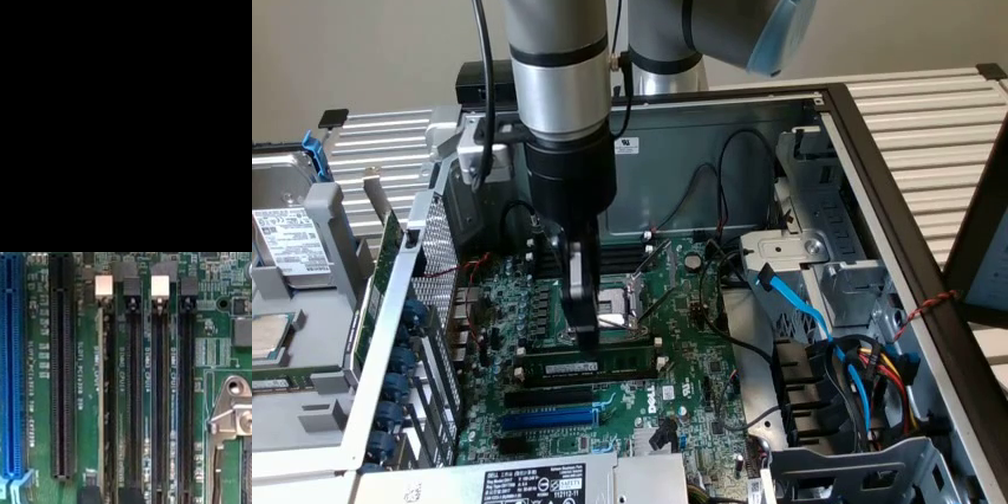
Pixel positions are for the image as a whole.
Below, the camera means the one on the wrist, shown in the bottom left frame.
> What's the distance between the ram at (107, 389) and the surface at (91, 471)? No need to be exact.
4 centimetres.
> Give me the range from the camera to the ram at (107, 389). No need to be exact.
20 centimetres.
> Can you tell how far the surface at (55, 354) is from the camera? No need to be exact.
20 centimetres.
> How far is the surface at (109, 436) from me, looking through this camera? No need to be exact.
20 centimetres.
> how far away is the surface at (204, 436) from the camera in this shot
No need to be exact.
20 centimetres.
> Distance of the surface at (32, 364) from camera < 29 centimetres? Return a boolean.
True
